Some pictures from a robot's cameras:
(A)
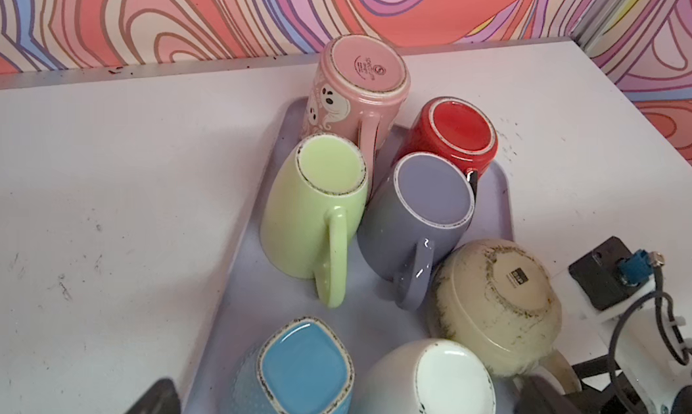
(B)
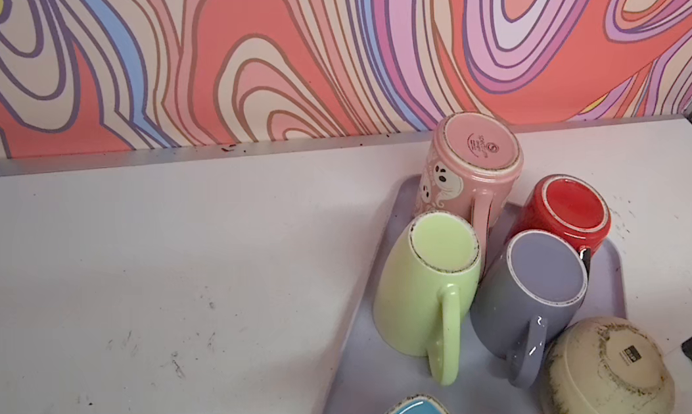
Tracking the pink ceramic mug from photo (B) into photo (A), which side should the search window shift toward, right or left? Left.
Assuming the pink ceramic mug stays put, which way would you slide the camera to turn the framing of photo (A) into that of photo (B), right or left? Left.
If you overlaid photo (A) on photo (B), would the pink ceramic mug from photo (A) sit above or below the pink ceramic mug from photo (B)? Above.
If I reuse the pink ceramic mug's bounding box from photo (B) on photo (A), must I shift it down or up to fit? Up.
